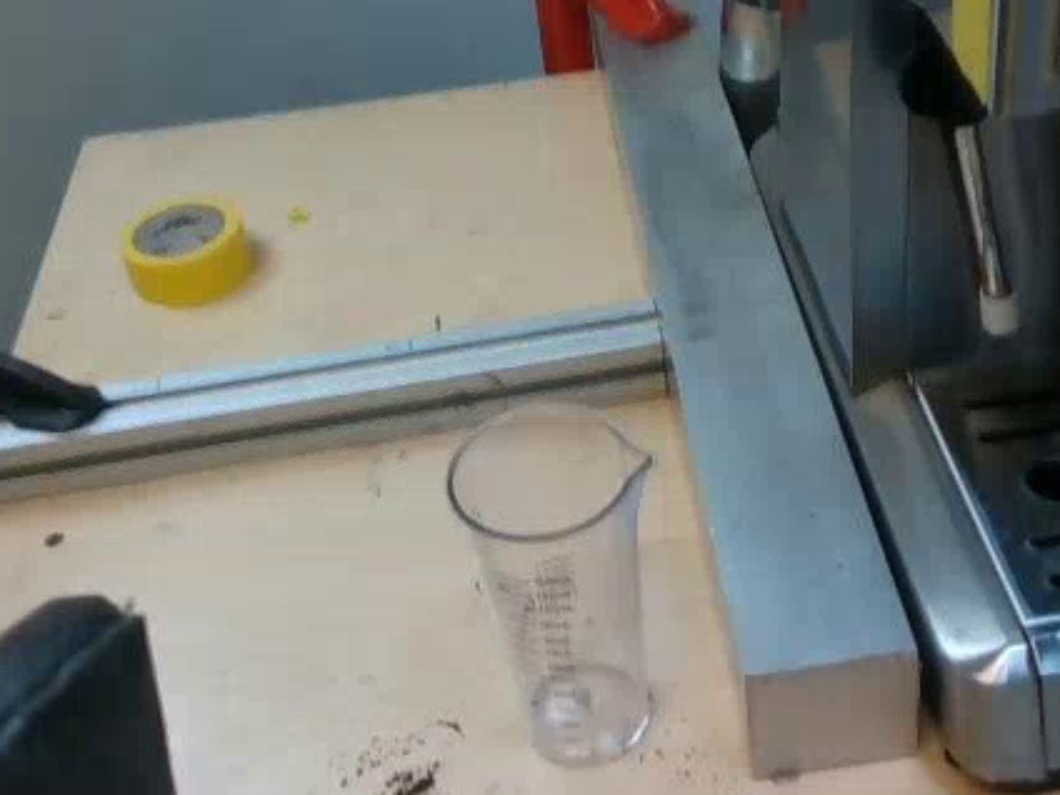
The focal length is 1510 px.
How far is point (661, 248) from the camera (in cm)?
60.9
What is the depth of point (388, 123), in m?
0.81
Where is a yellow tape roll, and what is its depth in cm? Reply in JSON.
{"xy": [188, 253], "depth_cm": 68.9}
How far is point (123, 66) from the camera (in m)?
0.95
